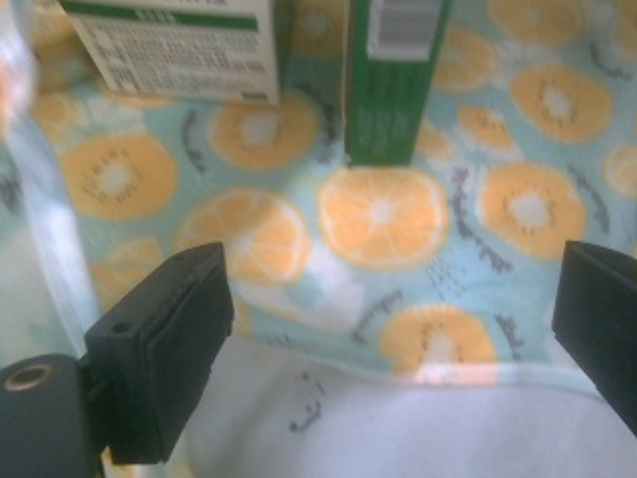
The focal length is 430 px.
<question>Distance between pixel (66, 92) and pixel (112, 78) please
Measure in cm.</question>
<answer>2.4 centimeters</answer>
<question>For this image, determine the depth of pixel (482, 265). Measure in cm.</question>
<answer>16.2 centimeters</answer>
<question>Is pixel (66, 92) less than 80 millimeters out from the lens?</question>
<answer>No</answer>
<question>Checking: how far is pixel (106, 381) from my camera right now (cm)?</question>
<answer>6.6 centimeters</answer>
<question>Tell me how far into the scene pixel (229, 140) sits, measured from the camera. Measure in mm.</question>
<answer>184 millimeters</answer>
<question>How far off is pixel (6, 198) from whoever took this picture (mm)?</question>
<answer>170 millimeters</answer>
